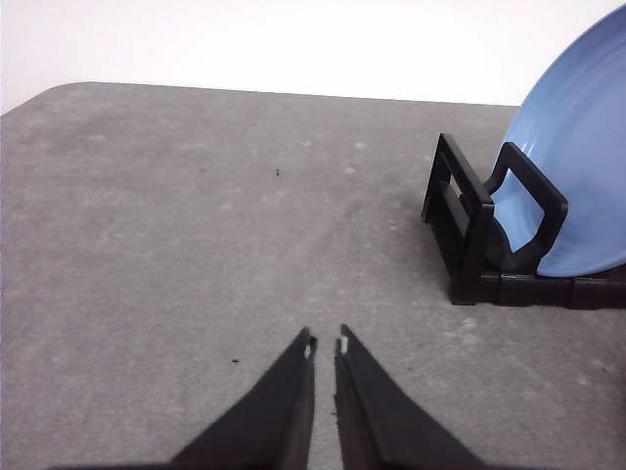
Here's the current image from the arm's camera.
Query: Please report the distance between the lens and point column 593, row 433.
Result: 9.1 inches
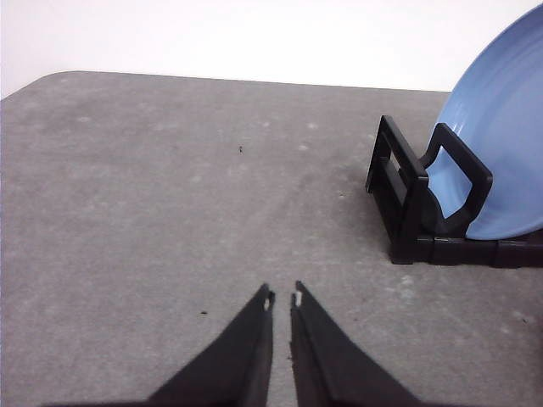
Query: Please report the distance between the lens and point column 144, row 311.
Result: 10.0 inches
